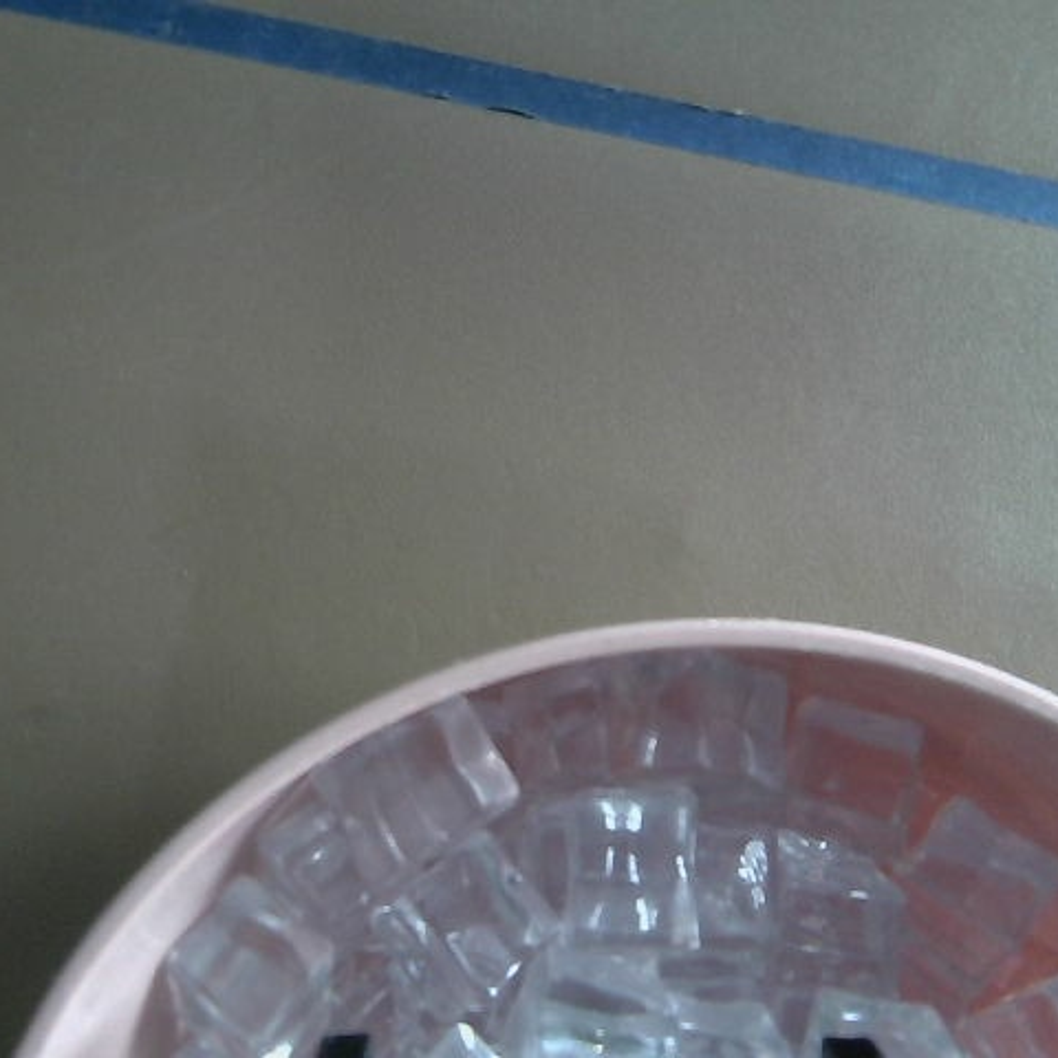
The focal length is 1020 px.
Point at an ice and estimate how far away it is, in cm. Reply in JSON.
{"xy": [854, 761], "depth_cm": 18.3}
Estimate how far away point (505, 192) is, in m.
0.227
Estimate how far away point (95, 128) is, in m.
0.223
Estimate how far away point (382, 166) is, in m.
0.226
